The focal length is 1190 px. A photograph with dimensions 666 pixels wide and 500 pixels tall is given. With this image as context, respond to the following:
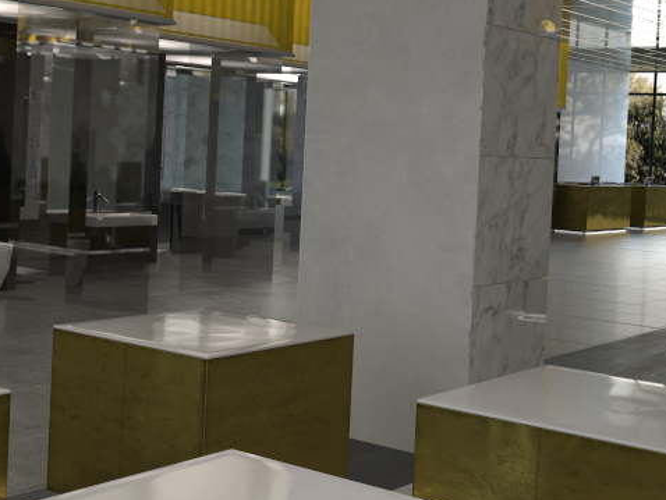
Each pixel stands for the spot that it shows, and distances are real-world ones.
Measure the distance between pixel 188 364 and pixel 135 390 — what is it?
1.51 ft

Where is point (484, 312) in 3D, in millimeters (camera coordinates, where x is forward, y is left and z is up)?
(9467, -1136, -474)

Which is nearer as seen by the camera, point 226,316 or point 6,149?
point 226,316

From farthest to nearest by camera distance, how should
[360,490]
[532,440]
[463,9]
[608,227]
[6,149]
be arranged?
1. [608,227]
2. [6,149]
3. [463,9]
4. [532,440]
5. [360,490]

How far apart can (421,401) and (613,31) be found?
29333mm

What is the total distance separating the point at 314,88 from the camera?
9984 millimetres

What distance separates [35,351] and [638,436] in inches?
332

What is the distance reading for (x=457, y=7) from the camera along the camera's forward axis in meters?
9.22

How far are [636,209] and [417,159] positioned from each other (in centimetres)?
3503

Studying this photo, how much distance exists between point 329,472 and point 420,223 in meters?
2.39

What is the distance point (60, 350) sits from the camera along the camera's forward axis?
24.4 feet

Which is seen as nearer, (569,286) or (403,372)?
(403,372)

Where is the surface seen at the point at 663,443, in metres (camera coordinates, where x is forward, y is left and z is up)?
(5.48, -1.41, -0.83)

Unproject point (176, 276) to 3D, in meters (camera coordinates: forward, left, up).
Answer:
(20.33, 2.72, -0.45)

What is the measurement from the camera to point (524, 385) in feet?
21.6

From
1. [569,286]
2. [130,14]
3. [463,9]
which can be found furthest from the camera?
[569,286]

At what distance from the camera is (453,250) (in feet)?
30.7

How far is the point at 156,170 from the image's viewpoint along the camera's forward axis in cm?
2201

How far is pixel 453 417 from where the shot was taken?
19.4ft

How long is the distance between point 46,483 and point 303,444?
1816 mm

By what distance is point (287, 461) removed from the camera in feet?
24.7

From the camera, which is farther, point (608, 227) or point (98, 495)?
point (608, 227)

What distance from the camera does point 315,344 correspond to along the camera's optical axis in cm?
766
